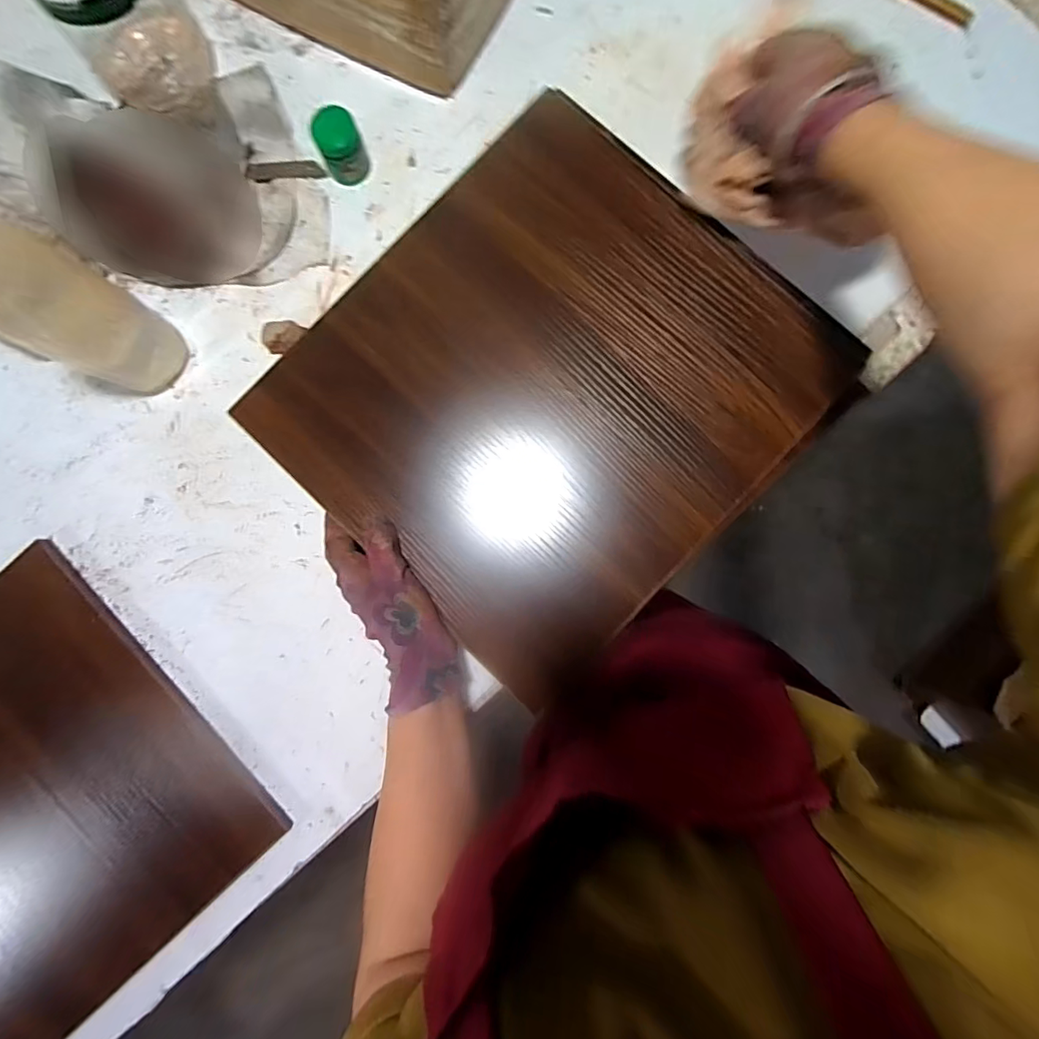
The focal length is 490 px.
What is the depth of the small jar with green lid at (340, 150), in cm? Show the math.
Edge pixels: (322, 107), (359, 184)
Actual size ≈ 7.6 cm
Apparent size = √((359 − 322)² + (184 − 107)²) = 85 px
Distance from the camera = focal length × actual size / apparent size = 490 × 7.6 / 85 = 43.8 cm
